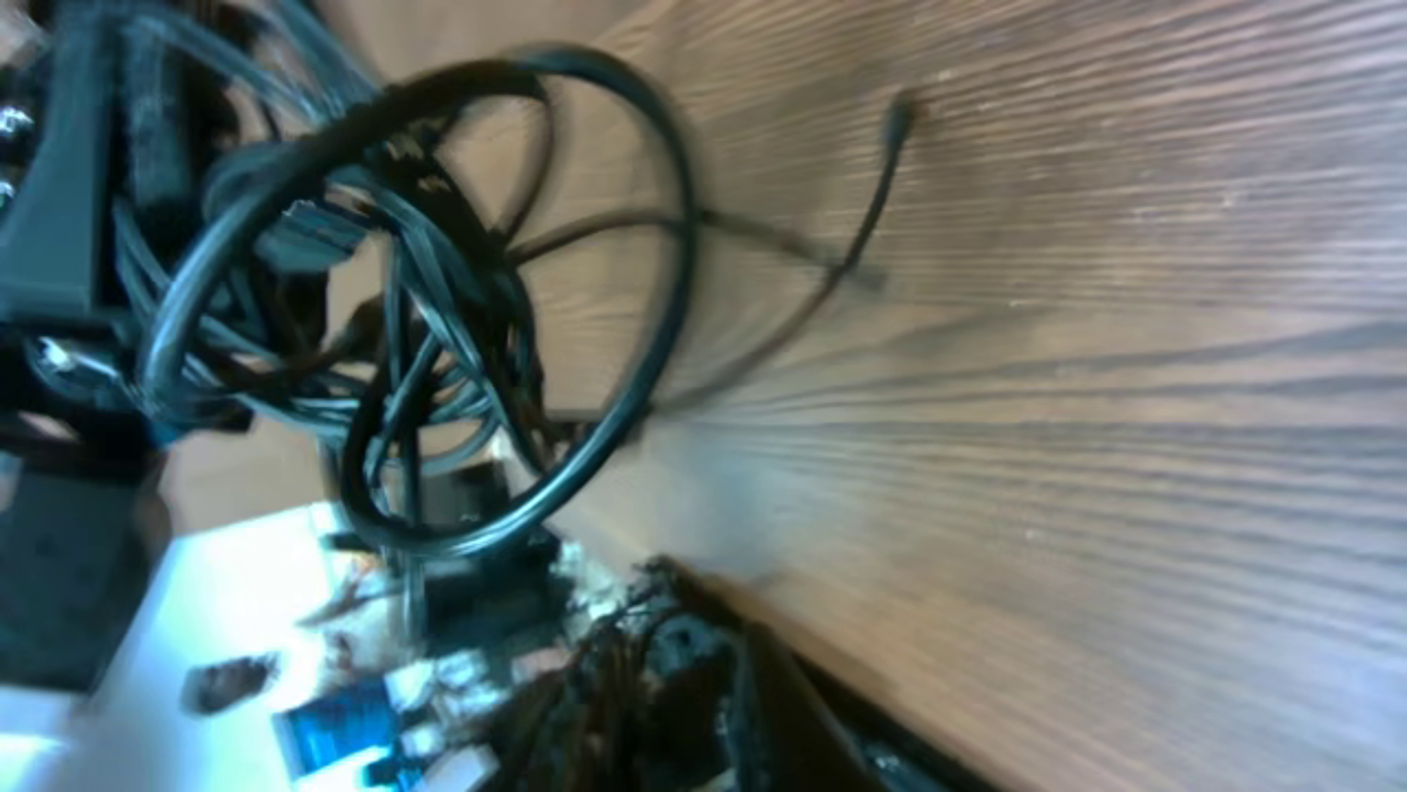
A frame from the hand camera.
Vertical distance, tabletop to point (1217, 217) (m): 0.000
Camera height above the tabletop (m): 0.214
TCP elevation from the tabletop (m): 0.176
